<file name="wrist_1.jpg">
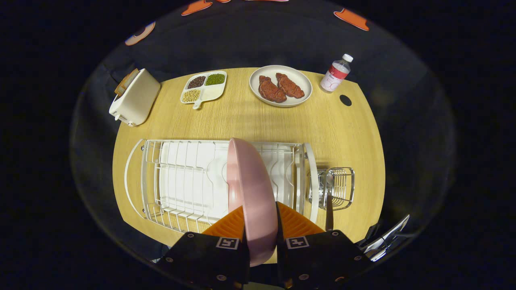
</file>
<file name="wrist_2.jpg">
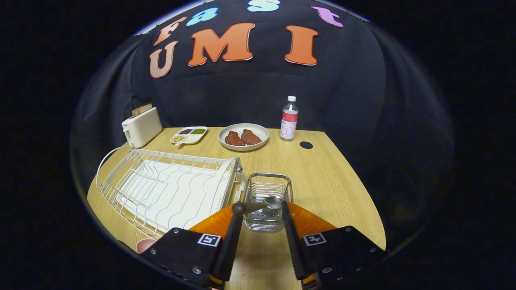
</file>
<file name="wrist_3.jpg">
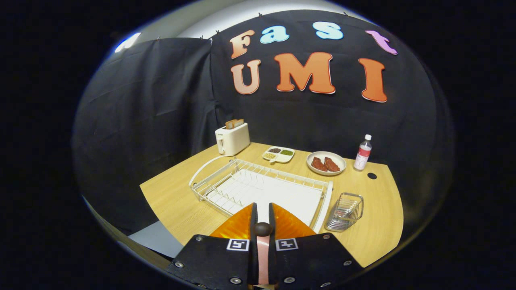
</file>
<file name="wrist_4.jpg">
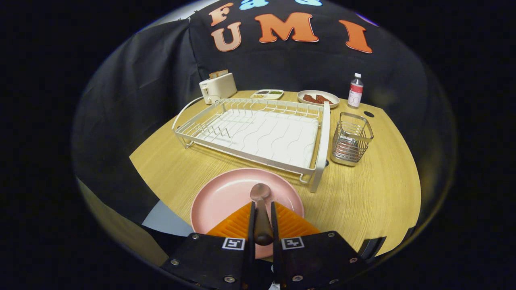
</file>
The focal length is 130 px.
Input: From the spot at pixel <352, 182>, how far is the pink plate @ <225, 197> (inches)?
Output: 10.1
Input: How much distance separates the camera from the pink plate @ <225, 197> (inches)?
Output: 9.0
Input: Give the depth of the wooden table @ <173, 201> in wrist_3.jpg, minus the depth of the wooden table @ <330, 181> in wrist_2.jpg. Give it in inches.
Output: 2.4
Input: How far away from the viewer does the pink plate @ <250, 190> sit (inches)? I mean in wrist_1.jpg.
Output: 3.7
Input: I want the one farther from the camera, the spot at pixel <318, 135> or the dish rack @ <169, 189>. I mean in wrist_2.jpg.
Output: spot at pixel <318, 135>
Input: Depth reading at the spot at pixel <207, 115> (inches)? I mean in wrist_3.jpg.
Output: 40.0
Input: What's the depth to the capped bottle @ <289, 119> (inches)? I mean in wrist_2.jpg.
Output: 18.2
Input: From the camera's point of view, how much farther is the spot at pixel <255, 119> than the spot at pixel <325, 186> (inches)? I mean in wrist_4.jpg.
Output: 8.1
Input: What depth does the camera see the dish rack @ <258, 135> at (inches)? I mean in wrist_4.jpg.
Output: 14.6
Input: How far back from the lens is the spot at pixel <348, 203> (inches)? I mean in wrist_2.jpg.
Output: 9.6
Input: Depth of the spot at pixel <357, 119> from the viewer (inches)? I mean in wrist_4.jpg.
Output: 15.1
